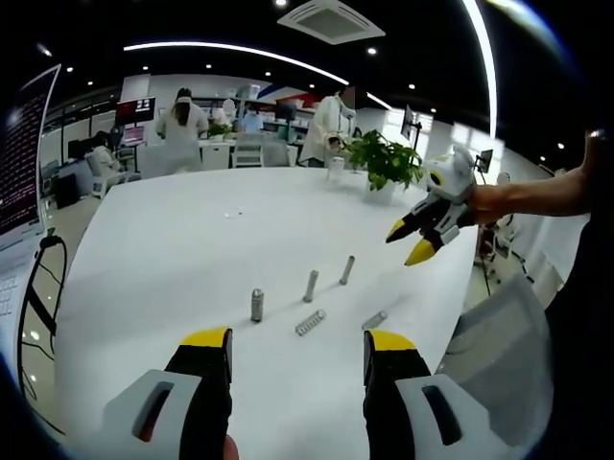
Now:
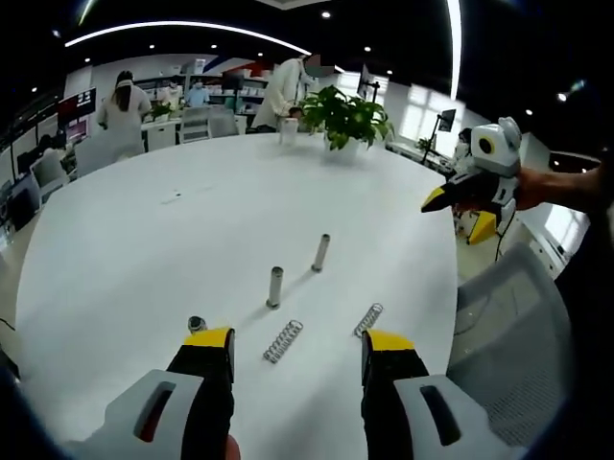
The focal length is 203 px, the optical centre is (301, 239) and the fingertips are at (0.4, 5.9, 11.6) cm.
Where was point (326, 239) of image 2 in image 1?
[352, 259]
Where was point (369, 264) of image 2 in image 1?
[384, 284]
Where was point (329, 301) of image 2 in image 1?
[348, 304]
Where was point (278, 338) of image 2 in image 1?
[307, 320]
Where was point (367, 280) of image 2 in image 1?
[380, 295]
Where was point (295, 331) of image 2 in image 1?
[320, 317]
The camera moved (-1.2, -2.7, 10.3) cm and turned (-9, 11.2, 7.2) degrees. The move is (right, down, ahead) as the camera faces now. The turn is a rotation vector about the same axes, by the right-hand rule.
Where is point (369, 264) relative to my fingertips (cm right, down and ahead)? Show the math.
Match in image 1: (384, 284)
Lens distortion: too large to triangulate
Estimated depth: about 31.3 cm
Right of the camera: about 10.9 cm
Down from the camera: about 4.0 cm
Offset = (right, down, depth) - fingertips = (10.9, 4.0, 31.3) - (0.4, 5.9, 11.6) = (10.5, -1.9, 19.7) cm
If I closed now, would that point be between the fingertips? no
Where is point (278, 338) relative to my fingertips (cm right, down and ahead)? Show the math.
Match in image 1: (307, 320)
Lens distortion: too large to triangulate
Estimated depth: about 18.9 cm
Right of the camera: about -2.4 cm
Down from the camera: about 10.2 cm
Offset = (right, down, depth) - fingertips = (-2.4, 10.2, 18.9) - (0.4, 5.9, 11.6) = (-2.8, 4.3, 7.3) cm
If I closed now, would that point be between the fingertips? no
